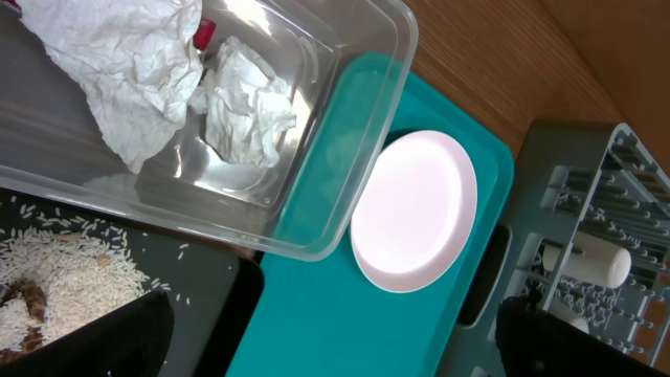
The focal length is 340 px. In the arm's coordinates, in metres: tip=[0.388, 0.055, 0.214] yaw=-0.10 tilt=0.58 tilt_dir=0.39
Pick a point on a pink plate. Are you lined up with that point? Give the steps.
Pink plate: pixel (412, 219)
Spot straight below the gripper: (202, 183)
Offset right in the picture: about 0.236 m
Offset up in the picture: about -0.064 m
Picture right, in the arm's axes = (cos(yaw), sin(yaw)) = (cos(-0.10), sin(-0.10)) = (0.995, -0.100)
Picture up, in the arm's axes = (-sin(yaw), cos(yaw)) = (0.100, 0.995)
Move = offset right * picture right + offset up * picture up = 0.236 * (0.995, -0.100) + (-0.064) * (0.100, 0.995) = (0.228, -0.087) m
New position = tip + move = (0.388, 0.055) + (0.228, -0.087) = (0.616, -0.032) m
Length of the move = sqrt(0.228^2 + (-0.087)^2) = 0.244 m
Lined up (within 0.02 m)? 0.244 >= 0.02, so no
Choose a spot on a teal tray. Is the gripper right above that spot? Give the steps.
Teal tray: pixel (333, 328)
Spot straight below the gripper: (202, 183)
Offset right in the picture: about 0.127 m
Offset up in the picture: about -0.175 m
Picture right, in the arm's axes = (cos(yaw), sin(yaw)) = (cos(-0.10), sin(-0.10)) = (0.995, -0.100)
Picture up, in the arm's axes = (-sin(yaw), cos(yaw)) = (0.100, 0.995)
Move = offset right * picture right + offset up * picture up = 0.127 * (0.995, -0.100) + (-0.175) * (0.100, 0.995) = (0.109, -0.187) m
New position = tip + move = (0.388, 0.055) + (0.109, -0.187) = (0.497, -0.132) m
Length of the move = sqrt(0.109^2 + (-0.187)^2) = 0.216 m
Lined up (within 0.02 m)? 0.216 >= 0.02, so no
